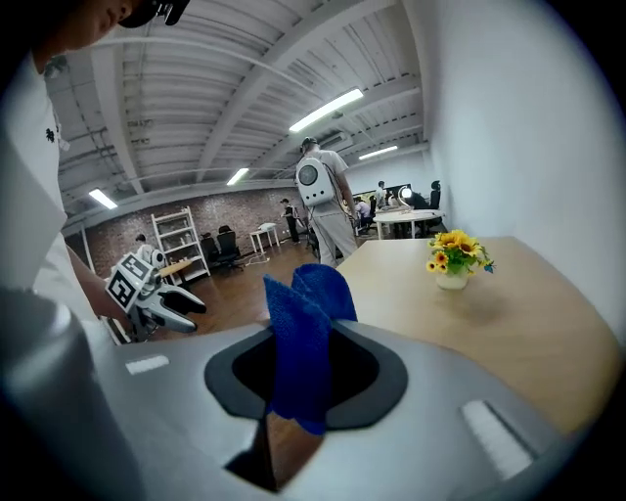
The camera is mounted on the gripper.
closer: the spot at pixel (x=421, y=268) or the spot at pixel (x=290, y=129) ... The spot at pixel (x=421, y=268).
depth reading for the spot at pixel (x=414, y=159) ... 364 cm.
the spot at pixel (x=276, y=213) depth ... 564 cm.
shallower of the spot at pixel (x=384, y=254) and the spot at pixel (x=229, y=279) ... The spot at pixel (x=384, y=254).
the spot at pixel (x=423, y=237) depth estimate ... 176 cm.
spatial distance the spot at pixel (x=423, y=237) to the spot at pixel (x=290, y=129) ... 241 cm.
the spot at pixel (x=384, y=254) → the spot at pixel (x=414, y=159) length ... 484 cm.
